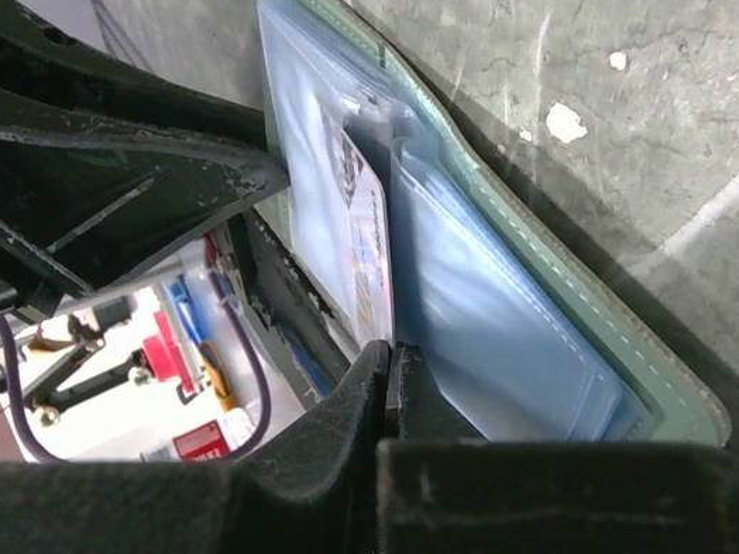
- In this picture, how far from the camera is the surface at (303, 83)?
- 16.4 cm
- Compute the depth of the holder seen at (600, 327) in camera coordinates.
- 9.4 cm
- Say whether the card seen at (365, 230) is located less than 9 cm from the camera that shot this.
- no
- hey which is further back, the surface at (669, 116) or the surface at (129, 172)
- the surface at (129, 172)
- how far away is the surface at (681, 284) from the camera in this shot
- 8.5 cm
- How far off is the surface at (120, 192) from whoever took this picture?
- 20.1 cm
